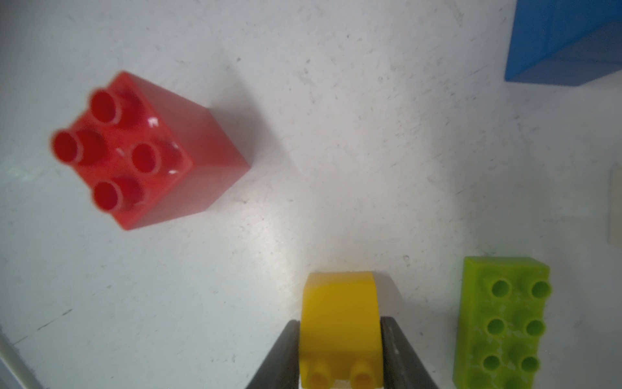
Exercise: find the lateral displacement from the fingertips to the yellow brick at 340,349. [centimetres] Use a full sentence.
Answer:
The lateral shift required before the jaws line up with the yellow brick at 340,349 is 0.4 centimeters right.
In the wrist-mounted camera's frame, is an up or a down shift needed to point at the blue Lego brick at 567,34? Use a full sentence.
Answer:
Pointing the TCP at the blue Lego brick at 567,34 means moving it in the image up.
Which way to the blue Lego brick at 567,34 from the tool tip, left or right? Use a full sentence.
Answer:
To reach the blue Lego brick at 567,34, the hand has to go right.
